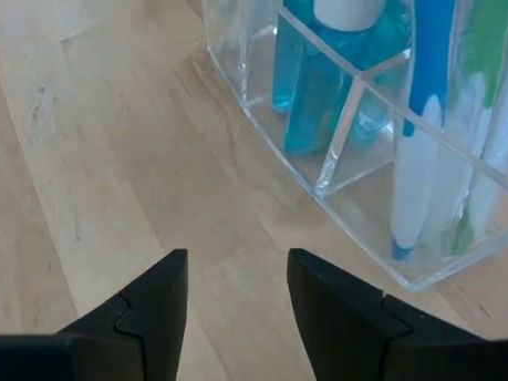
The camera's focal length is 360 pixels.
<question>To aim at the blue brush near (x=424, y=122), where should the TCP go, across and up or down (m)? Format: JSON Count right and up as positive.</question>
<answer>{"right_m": 0.057, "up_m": 0.040}</answer>
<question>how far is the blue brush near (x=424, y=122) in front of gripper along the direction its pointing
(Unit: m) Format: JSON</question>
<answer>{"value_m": 0.013}</answer>
